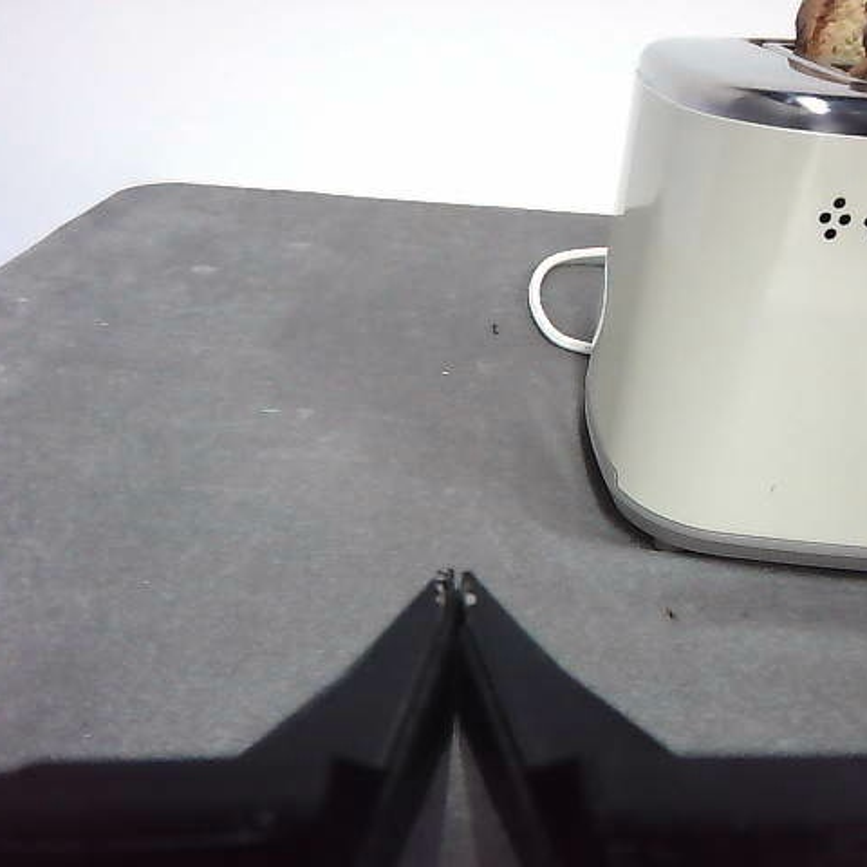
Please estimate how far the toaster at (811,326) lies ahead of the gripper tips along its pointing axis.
approximately 14.8 cm
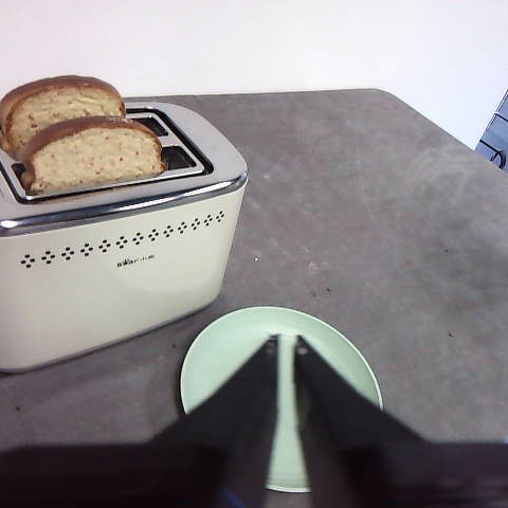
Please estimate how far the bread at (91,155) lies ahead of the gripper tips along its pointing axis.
approximately 24.6 cm
